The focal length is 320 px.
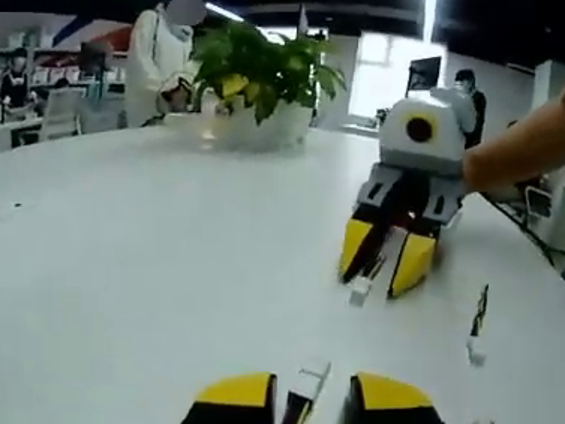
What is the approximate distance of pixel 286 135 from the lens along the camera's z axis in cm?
71.5

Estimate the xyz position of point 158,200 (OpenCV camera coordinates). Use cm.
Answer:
(-13.7, -1.4, 33.0)

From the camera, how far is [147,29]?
1.269 m

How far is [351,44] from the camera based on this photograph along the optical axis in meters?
4.926

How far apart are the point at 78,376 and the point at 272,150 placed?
2.235ft

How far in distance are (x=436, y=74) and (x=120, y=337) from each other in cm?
298.6

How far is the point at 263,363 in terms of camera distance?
131 millimetres

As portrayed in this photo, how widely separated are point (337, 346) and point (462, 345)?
0.242ft

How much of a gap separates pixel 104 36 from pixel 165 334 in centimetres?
645.1

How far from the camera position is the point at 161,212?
29.6 centimetres

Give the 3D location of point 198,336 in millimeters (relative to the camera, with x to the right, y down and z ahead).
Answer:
(-42, 60, 143)

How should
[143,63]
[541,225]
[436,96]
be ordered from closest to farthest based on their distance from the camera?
1. [436,96]
2. [143,63]
3. [541,225]

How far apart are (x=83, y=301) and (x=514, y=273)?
34.9 centimetres

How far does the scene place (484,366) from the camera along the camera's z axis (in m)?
0.127

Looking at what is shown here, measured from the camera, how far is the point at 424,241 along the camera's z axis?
20.2 centimetres

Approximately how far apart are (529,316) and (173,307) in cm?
24.2

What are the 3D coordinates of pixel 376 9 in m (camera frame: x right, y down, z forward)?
(1.403, -3.283, 4.164)

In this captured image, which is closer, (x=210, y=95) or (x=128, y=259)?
(x=128, y=259)

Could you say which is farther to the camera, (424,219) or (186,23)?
(186,23)

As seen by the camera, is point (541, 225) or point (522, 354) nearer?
point (522, 354)

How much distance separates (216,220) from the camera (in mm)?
291

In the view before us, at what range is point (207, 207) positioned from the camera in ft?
1.056

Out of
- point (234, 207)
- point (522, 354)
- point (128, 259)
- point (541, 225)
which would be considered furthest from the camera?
point (541, 225)
